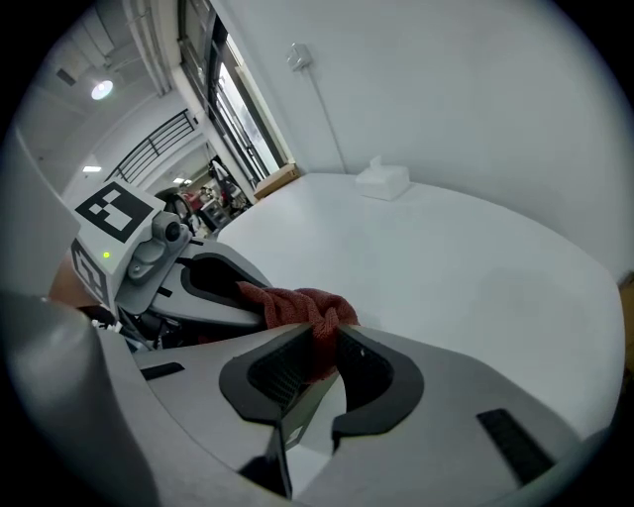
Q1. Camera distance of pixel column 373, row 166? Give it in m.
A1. Depth: 0.310 m.

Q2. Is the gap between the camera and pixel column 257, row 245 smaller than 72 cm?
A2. Yes

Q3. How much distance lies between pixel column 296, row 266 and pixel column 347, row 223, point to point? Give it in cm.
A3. I'd say 14.0 cm.

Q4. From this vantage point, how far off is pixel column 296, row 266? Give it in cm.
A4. About 27.7 cm from the camera.

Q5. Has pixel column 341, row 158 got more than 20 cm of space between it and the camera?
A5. Yes

